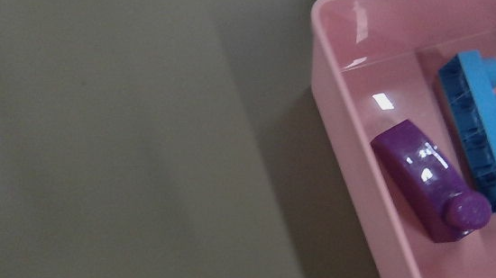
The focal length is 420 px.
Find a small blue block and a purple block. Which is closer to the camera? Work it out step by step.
Small blue block: at (482, 112), depth ≈ 31.6 cm
Purple block: at (452, 210), depth ≈ 28.2 cm
Depths: 28.2 < 31.6
Closer: purple block
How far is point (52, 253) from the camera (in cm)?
31.3
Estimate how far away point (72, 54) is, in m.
0.341
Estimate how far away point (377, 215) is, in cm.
25.9
